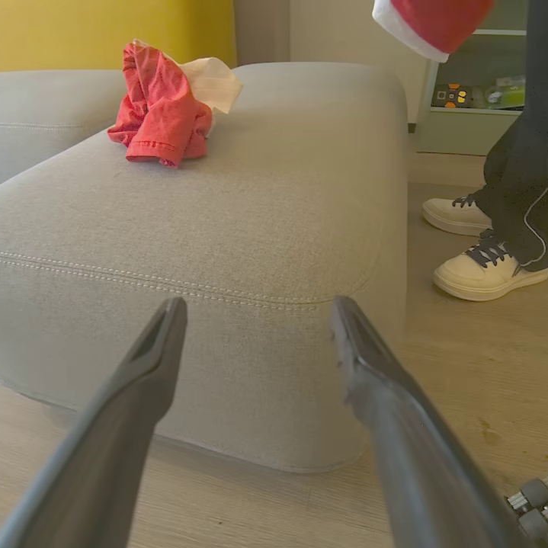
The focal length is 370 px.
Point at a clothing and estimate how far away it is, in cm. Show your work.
Location: (161, 126)
Edges: (153, 160), (173, 61)
Span in the image = √((173 − 153)² + (160 − 61)²) = 101 px
Real span ≈ 12.4 cm
Depth = focal length × real span ÷ span in the image = 370 × 12.4 ÷ 101 = 45.4 cm
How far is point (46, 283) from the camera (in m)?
0.377
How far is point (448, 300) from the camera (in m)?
0.810
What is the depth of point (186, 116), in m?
0.440
